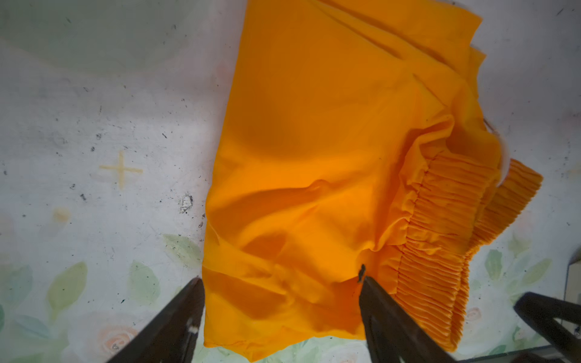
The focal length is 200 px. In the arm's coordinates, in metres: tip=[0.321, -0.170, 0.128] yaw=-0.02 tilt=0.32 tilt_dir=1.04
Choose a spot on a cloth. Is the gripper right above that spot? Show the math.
Cloth: at (358, 164)
Going straight down, the gripper lands at: (268, 231)
Gap right in the picture ≈ 0.074 m
Gap up in the picture ≈ 0.045 m
Picture right, in the arm's axes = (cos(yaw), sin(yaw)) = (cos(-0.02), sin(-0.02)) = (1.000, -0.020)
Picture up, in the arm's axes = (-sin(yaw), cos(yaw)) = (0.020, 1.000)
Move = gap right * picture right + gap up * picture up = 0.074 * (1.000, -0.020) + 0.045 * (0.020, 1.000) = (0.075, 0.044) m
Goal = tip + move = (0.321, -0.170) + (0.075, 0.044) = (0.396, -0.126) m
Length of the move = sqrt(0.075^2 + 0.044^2) = 0.087 m
Lined up (within 0.02 m)? 0.087 >= 0.02, so no
